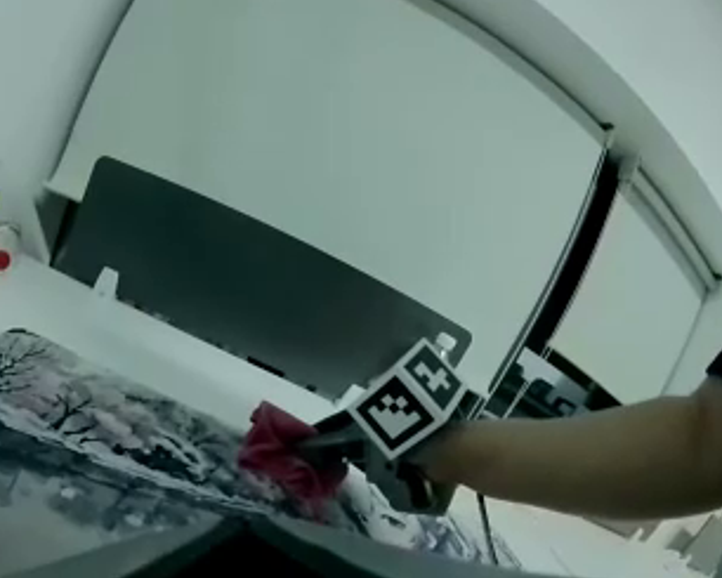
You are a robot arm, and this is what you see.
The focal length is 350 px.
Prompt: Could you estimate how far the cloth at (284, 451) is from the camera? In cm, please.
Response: 38.0 centimeters

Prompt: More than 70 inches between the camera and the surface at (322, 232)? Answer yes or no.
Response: no

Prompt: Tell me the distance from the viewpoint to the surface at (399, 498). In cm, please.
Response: 34.5 centimeters

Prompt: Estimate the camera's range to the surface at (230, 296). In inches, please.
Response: 24.7 inches

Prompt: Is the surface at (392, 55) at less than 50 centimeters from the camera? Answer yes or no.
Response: no

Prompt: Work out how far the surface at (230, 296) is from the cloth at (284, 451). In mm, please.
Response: 343 millimeters

